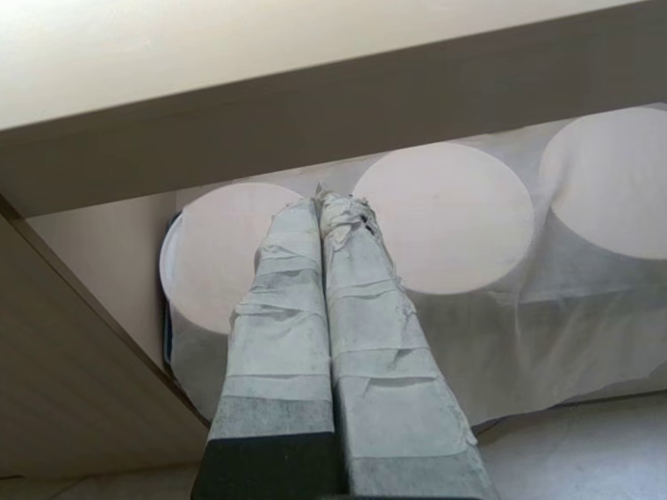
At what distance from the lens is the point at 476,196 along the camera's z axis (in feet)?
2.56

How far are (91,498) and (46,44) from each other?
0.98 meters

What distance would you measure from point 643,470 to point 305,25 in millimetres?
1020

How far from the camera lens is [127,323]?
0.62 metres

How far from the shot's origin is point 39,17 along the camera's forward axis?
1.322 ft

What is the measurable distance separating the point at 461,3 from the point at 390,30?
1.91 inches

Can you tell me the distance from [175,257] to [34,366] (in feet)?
0.76

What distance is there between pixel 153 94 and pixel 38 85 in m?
0.09

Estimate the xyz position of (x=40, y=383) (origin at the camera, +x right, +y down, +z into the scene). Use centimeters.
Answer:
(-37.2, 17.1, 67.2)

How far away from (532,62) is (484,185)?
43.3 cm

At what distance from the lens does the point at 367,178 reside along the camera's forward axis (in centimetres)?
81.1

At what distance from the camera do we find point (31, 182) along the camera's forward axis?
15.24 inches

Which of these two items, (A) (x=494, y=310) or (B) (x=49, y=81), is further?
(A) (x=494, y=310)

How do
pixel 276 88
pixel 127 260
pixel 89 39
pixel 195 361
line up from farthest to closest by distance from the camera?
1. pixel 195 361
2. pixel 127 260
3. pixel 89 39
4. pixel 276 88

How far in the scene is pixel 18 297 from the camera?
0.50 meters

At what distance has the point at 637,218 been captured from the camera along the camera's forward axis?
752 mm

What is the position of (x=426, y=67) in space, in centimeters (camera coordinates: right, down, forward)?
(5.6, -11.3, 35.1)

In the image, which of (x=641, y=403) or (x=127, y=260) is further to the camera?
(x=641, y=403)

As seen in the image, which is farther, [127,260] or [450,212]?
[450,212]

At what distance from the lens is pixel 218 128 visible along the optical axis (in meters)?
0.37

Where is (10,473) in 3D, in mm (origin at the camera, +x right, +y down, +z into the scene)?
(-658, 456, 1066)

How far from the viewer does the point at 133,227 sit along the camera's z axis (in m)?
0.70

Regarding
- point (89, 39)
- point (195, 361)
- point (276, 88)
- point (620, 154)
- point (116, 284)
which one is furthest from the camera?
point (620, 154)
